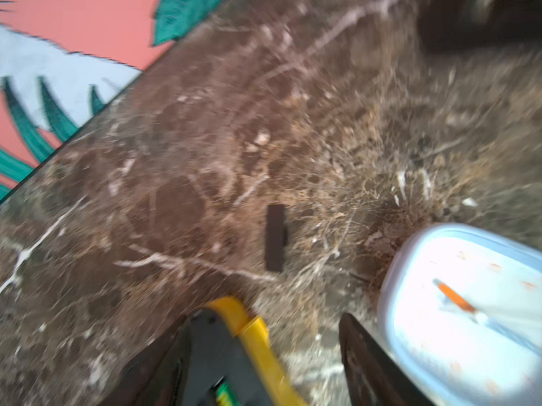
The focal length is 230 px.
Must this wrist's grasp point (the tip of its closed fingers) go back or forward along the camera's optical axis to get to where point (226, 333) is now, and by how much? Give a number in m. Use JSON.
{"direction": "forward", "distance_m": 0.068}

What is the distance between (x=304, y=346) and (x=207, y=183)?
0.533ft

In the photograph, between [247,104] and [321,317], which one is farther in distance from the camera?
[247,104]

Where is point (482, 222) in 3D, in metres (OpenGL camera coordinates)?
(0.160, -0.014, -0.179)

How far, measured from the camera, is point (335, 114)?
0.22 m

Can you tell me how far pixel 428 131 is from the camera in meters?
0.20

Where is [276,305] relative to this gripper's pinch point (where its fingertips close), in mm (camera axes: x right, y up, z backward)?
(8, -33, -100)

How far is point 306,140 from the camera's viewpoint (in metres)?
0.22

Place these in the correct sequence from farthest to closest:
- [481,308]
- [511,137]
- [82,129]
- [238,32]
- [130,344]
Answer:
[82,129], [238,32], [130,344], [511,137], [481,308]

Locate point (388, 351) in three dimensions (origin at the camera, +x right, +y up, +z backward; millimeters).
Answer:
(86, -101, -172)

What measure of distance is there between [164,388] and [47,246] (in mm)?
291

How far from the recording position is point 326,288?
191 millimetres

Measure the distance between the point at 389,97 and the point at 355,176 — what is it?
0.256 ft

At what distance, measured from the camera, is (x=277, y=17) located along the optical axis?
0.25 m

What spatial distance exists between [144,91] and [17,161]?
0.685ft

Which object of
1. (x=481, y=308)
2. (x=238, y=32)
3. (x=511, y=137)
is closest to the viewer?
(x=481, y=308)

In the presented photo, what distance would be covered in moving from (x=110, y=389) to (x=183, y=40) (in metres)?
0.36

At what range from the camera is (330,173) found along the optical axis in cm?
20.9

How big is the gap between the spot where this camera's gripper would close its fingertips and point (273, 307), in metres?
0.11

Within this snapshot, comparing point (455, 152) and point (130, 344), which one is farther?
point (130, 344)

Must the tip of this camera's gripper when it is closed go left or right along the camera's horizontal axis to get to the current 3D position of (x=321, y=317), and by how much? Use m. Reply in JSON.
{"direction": "right", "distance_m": 0.044}

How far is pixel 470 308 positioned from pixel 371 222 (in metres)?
0.08

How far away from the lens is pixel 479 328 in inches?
5.25

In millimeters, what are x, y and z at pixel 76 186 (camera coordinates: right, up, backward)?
(-234, 18, -265)

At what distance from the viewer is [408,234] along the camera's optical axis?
187mm

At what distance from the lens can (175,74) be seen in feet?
0.88

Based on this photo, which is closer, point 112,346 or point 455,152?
point 455,152
